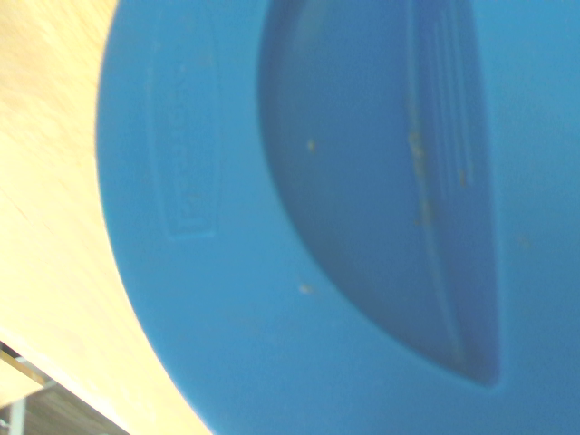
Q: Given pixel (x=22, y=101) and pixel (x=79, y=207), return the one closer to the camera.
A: Pixel (x=22, y=101).
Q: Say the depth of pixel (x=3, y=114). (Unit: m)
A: Approximately 0.296 m.
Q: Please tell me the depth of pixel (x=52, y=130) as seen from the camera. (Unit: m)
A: Approximately 0.312 m.
